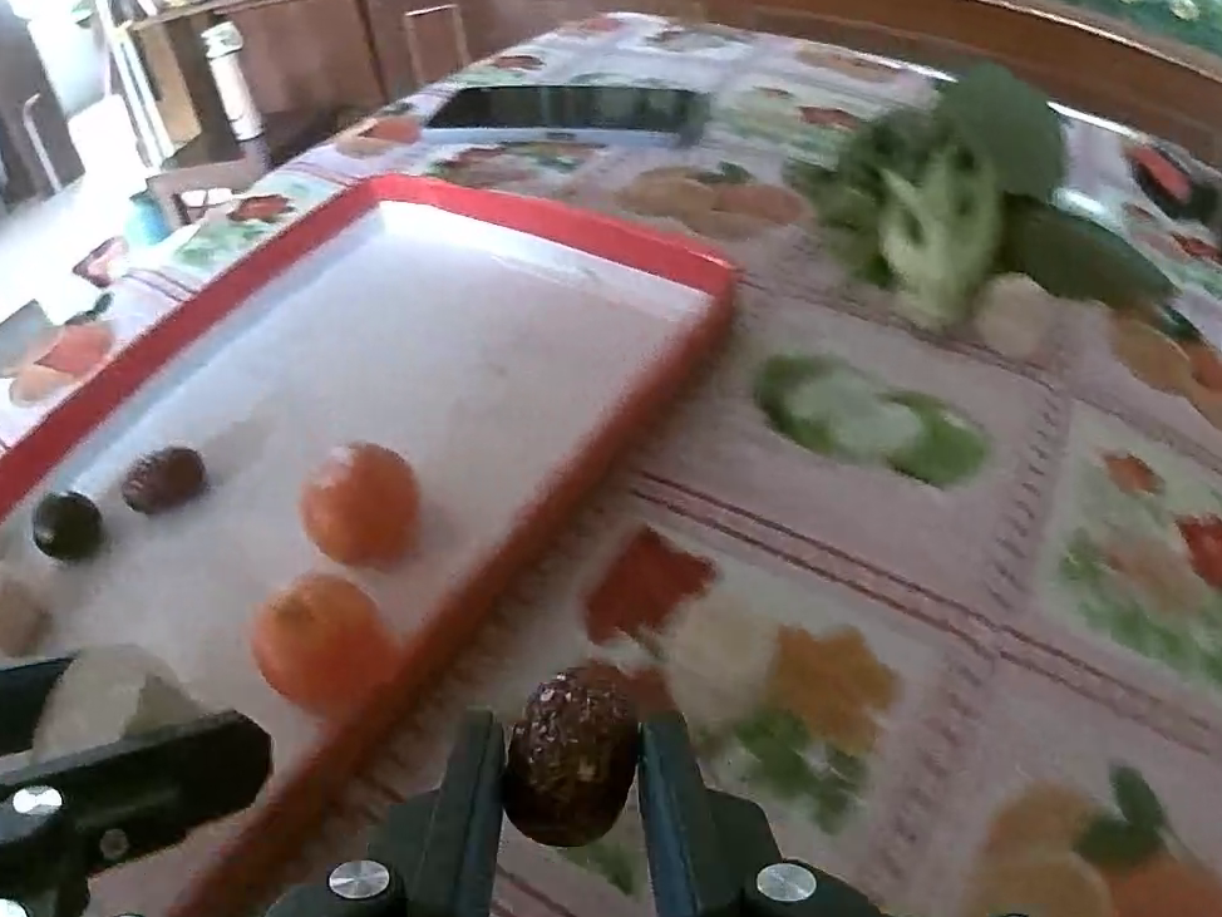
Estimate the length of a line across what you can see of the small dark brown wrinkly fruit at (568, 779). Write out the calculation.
Actual size ≈ 2.7 cm
Edges: (558, 845), (585, 673)
Apparent size = √((585 − 558)² + (845 − 673)²) = 174 px
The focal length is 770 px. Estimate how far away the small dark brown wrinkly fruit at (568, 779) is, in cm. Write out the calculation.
Distance from the camera = focal length × actual size ÷ apparent size = 770 × 2.7 ÷ 174 = 11.9 cm
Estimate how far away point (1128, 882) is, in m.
0.14
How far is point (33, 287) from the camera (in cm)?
210.8
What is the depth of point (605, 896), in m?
0.16
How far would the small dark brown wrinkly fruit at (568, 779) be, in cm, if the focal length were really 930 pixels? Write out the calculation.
Distance from the camera = focal length × actual size ÷ apparent size = 930 × 2.7 ÷ 174 = 14.4 cm
